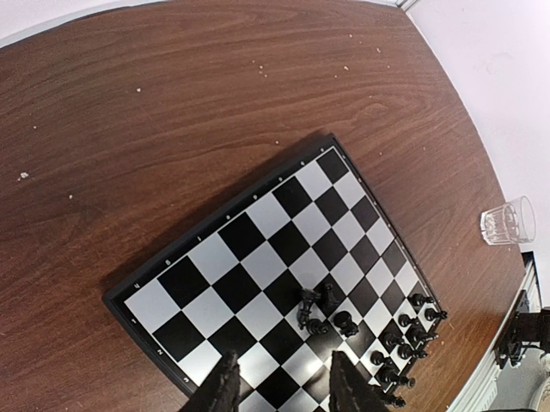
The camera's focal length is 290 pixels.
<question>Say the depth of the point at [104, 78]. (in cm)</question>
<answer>It's 23.1 cm away.</answer>
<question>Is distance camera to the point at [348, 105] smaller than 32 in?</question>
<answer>Yes</answer>
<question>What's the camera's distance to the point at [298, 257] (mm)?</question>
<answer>263 mm, roughly.</answer>
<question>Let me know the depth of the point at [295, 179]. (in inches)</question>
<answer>That's 10.9 in.</answer>
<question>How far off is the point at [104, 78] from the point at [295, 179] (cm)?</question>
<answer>~22.2 cm</answer>
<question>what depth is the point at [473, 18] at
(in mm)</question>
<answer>The camera is 451 mm from the point at [473, 18].</answer>
